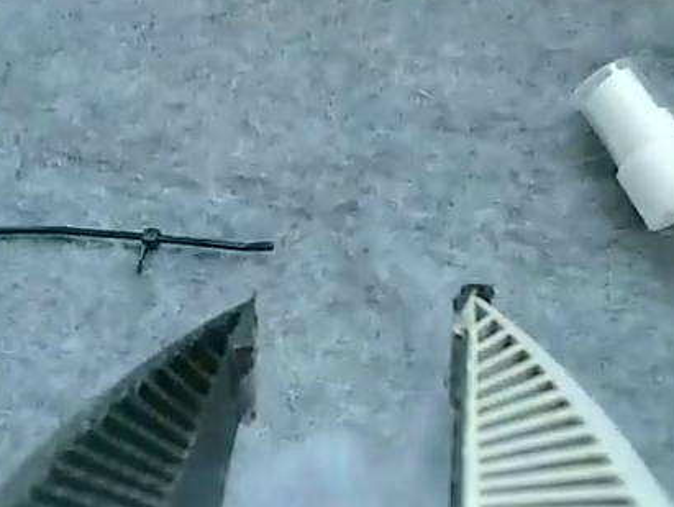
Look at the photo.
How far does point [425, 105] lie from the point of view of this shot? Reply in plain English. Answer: I'd say 21.2 centimetres.
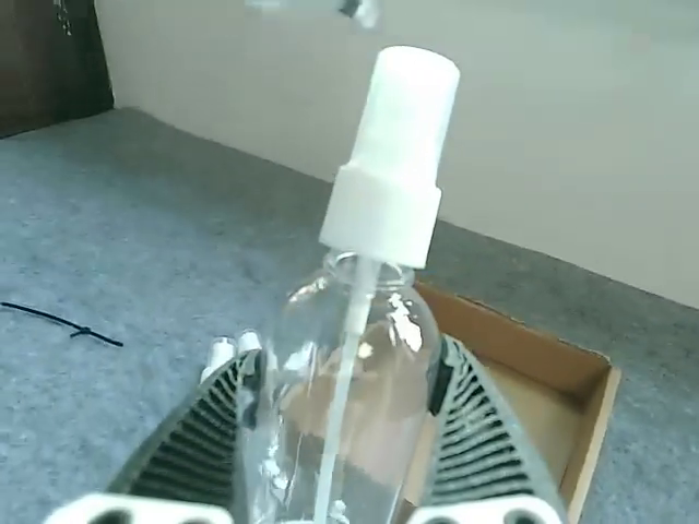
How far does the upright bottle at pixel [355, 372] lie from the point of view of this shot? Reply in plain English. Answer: I'd say 10.9 centimetres.
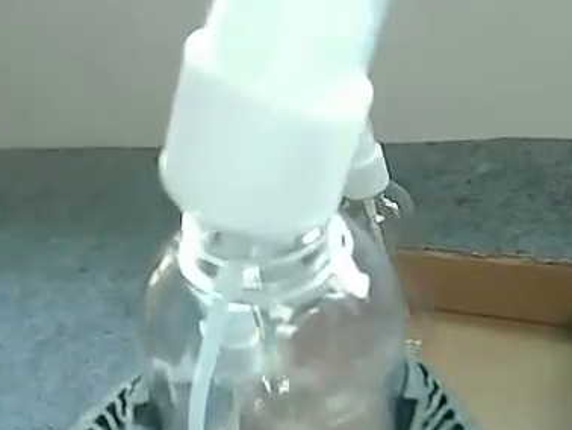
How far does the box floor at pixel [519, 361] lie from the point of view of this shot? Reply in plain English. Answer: I'd say 33.3 centimetres.
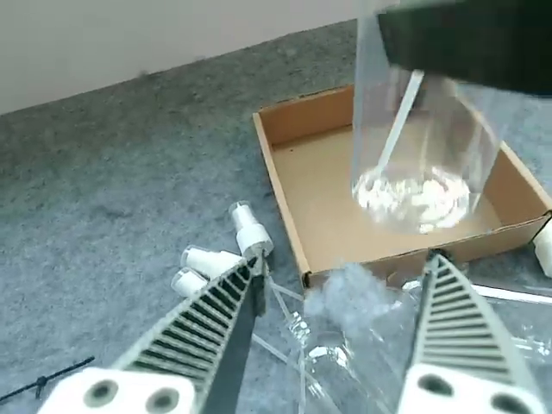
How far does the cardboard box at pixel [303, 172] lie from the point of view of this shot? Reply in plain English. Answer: I'd say 31.3 centimetres.
